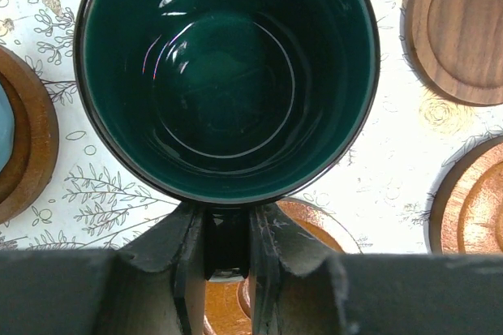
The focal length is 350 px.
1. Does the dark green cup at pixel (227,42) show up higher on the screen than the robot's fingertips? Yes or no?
Yes.
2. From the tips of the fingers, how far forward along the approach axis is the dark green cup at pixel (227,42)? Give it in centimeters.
4cm in the pointing direction.
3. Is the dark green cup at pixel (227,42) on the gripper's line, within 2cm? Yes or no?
No.
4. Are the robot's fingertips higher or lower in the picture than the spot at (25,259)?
The robot's fingertips are higher in the picture.
